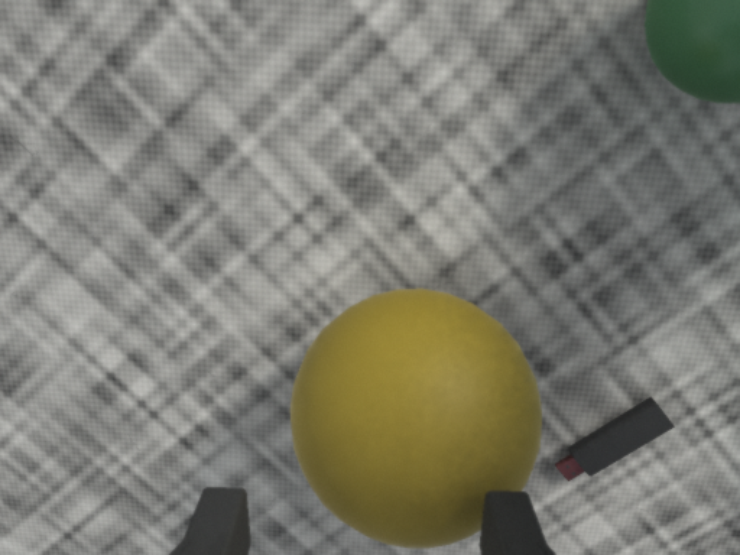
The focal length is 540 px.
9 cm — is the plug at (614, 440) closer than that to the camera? No.
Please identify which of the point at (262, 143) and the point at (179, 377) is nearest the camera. The point at (262, 143).
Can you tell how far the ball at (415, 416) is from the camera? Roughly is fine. Approximately 11 cm.
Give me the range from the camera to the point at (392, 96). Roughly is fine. Approximately 15 cm.
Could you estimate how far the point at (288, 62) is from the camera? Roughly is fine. Approximately 15 cm.
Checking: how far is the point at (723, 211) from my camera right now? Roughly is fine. Approximately 16 cm.
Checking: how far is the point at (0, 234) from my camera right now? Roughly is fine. Approximately 17 cm.
